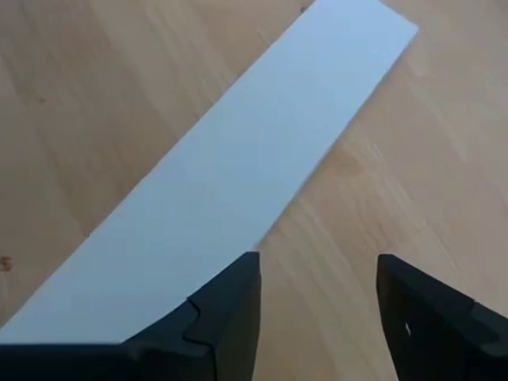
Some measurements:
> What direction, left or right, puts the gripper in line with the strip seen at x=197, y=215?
Left
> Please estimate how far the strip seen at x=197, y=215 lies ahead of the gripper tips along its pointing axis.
Approximately 0.054 meters
